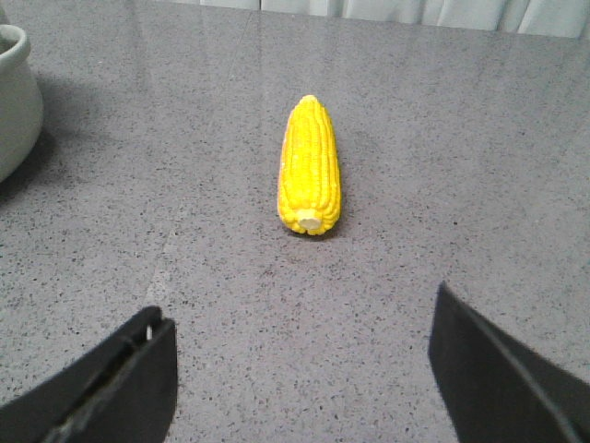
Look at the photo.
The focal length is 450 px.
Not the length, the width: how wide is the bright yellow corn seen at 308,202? approximately 47 mm
